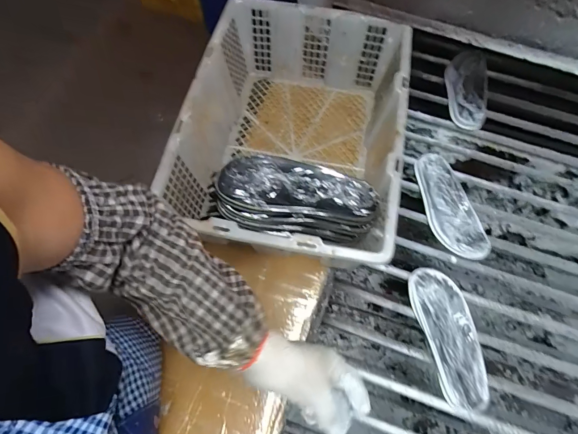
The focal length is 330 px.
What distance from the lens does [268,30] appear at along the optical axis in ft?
2.293

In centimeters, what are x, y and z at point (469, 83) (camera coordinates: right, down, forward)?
(46.2, -34.2, 84.8)

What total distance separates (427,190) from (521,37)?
315 millimetres

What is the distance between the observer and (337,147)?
709 millimetres

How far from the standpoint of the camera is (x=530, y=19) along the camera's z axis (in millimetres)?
559

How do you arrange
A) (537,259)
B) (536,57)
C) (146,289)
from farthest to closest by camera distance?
(537,259)
(536,57)
(146,289)

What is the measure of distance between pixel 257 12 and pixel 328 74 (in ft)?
0.639

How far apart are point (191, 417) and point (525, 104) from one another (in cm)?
103.2

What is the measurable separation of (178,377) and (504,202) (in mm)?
937

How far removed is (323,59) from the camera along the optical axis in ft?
2.358

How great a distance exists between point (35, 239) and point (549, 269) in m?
1.297

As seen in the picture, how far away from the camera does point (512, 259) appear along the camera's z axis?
3.619 feet

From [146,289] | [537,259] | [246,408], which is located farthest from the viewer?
[537,259]

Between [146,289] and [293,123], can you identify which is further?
[293,123]

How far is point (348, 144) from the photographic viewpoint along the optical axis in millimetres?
706

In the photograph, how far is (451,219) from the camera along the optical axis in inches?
26.79

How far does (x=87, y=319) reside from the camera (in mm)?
309

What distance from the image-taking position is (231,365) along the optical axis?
36.5 centimetres

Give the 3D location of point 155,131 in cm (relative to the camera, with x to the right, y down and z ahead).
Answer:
(-75.9, -48.5, 189.5)

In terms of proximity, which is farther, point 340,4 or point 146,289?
point 340,4

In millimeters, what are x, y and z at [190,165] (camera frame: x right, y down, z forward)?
(-168, -87, 569)

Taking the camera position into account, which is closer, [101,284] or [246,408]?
[101,284]

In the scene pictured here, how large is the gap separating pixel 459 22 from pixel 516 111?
0.375 m
